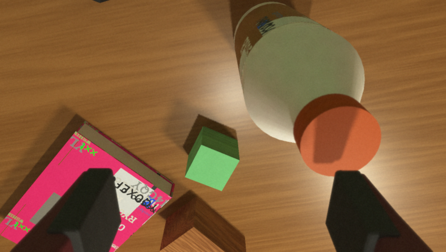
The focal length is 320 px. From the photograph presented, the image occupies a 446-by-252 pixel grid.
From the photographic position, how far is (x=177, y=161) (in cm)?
35.2

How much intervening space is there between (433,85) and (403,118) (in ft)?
0.137

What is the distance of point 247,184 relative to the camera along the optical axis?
1.203 ft

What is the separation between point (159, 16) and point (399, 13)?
0.693ft

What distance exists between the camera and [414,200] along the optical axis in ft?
1.243

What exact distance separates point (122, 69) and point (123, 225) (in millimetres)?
173

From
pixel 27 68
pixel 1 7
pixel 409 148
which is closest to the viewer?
pixel 1 7

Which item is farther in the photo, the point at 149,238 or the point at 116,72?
the point at 149,238

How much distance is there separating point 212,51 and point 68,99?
0.150m

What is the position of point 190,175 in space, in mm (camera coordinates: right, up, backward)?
(-31, -48, -313)

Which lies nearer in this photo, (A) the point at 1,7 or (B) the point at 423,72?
(A) the point at 1,7

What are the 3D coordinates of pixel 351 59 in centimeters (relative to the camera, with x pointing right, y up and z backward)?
(6.2, 3.2, -15.6)

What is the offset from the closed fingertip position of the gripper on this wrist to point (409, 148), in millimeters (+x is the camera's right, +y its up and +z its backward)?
(199, 0, -239)

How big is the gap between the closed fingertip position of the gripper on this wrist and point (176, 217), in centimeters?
27.8

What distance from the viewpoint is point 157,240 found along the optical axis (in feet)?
1.320

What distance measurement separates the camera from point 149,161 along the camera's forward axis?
1.155 feet

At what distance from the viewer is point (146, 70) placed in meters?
0.307

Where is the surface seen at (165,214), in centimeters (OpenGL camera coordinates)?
(-6.8, -10.6, -38.5)

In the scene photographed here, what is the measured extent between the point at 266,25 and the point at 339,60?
0.205 feet

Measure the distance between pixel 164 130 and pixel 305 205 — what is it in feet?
0.608

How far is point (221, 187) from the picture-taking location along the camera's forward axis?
1.048ft

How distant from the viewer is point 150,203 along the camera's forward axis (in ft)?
1.137

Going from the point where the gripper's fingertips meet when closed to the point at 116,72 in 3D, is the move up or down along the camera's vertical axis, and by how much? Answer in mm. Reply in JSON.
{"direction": "up", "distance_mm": 74}

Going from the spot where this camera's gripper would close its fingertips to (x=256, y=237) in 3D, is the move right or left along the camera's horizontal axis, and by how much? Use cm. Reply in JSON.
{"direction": "right", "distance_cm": 4.1}

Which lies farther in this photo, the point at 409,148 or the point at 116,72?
the point at 409,148

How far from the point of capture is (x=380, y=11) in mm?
286

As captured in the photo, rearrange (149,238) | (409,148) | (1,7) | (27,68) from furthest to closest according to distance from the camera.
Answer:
1. (149,238)
2. (409,148)
3. (27,68)
4. (1,7)
